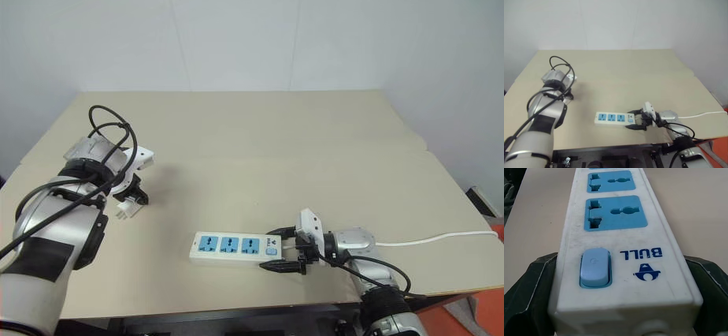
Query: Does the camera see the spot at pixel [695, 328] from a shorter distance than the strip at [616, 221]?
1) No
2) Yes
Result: 2
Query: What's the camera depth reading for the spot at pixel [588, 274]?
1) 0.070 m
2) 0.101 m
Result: 1
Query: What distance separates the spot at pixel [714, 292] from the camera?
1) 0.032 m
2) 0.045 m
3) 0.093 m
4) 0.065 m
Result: 4
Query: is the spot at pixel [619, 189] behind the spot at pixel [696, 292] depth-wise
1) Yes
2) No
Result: 1
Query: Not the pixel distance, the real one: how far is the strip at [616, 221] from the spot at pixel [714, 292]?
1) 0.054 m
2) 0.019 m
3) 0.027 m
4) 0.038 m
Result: 1
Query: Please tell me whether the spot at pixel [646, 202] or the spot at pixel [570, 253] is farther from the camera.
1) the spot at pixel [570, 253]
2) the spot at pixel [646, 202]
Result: 2
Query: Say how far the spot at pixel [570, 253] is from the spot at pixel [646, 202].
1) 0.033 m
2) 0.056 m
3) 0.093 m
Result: 2
